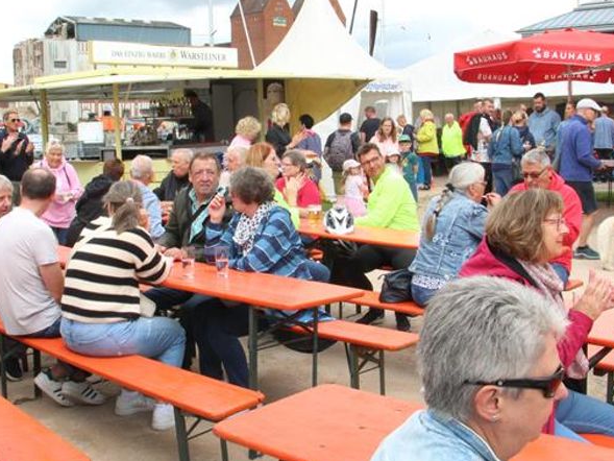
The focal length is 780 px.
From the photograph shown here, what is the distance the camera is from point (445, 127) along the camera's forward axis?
17069 mm

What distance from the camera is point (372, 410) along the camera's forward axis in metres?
2.59

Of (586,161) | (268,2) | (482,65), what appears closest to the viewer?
(586,161)

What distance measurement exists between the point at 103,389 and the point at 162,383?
5.04 feet

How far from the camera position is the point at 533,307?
148 cm

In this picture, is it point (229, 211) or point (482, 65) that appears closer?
point (229, 211)

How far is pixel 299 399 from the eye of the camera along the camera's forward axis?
2704 millimetres

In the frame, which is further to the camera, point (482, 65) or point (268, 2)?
point (268, 2)

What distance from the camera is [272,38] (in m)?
64.2

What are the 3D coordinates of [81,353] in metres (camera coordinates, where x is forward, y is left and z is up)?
(4.03, 1.16, -0.63)

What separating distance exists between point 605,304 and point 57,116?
17.8 metres

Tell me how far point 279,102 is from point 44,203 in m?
8.88

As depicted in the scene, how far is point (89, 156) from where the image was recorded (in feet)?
40.1

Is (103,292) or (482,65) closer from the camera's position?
(103,292)

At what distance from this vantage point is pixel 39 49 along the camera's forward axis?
131ft

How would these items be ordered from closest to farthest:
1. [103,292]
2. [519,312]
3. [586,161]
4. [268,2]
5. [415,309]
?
[519,312]
[103,292]
[415,309]
[586,161]
[268,2]

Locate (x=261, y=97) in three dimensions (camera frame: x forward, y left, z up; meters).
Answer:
(12.85, 0.76, 2.20)

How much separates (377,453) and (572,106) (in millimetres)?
11953

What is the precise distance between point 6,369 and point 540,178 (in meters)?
3.72

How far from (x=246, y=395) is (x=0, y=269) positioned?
1807 mm

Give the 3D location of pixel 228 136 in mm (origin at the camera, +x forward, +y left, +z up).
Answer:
(13386, 1346, 1625)

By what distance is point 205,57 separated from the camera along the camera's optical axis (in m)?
13.3

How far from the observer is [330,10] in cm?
1727
